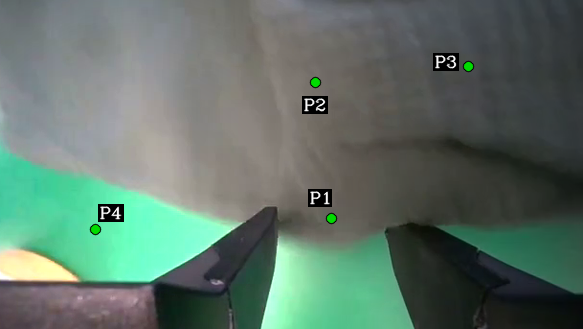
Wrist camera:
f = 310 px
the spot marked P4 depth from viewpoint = 14.1 cm
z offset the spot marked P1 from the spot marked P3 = 2.2 cm
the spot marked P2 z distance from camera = 9.4 cm
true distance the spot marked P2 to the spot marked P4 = 12.1 cm
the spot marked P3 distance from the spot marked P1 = 5.9 cm
